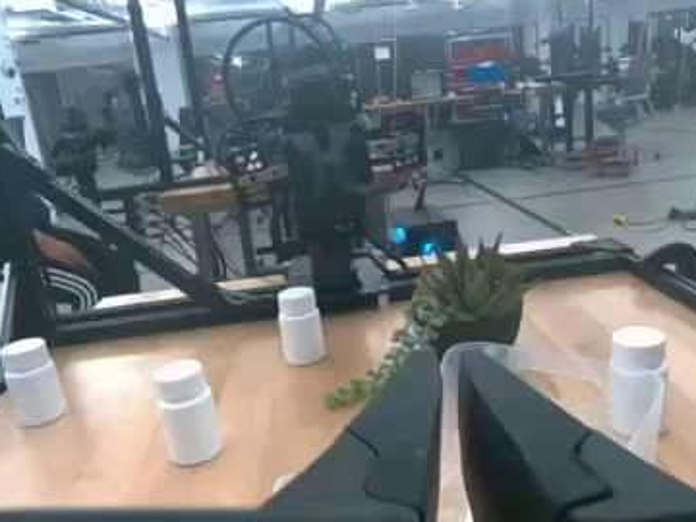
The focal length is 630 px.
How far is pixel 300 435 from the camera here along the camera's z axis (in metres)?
0.493

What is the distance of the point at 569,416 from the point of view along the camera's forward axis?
7.6 cm

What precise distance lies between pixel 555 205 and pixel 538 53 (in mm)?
1225

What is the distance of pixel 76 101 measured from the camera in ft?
12.363

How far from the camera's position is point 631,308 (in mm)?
652

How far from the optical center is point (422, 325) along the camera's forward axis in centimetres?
54.3

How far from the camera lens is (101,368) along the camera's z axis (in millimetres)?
690

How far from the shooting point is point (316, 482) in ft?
0.204

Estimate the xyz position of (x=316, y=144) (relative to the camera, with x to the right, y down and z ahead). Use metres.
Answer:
(-0.028, -0.107, 0.585)

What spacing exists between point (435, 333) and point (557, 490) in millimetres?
475

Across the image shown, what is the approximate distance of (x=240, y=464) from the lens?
46.5 centimetres

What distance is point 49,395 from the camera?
57.4 cm

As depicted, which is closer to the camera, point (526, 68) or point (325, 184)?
point (325, 184)

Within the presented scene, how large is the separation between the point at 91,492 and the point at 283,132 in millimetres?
344

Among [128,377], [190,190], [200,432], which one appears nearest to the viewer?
[200,432]

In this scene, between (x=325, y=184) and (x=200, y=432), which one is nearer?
(x=200, y=432)

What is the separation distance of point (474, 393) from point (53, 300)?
787mm

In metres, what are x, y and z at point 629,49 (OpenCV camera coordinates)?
(2.065, -1.551, 4.495)

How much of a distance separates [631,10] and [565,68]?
0.603 metres

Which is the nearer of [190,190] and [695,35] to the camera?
[190,190]

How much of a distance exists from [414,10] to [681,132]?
7.145 feet

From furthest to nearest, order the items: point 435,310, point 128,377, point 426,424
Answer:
point 128,377, point 435,310, point 426,424

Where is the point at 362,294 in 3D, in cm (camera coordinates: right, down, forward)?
(1.9, 4.1, 74.9)
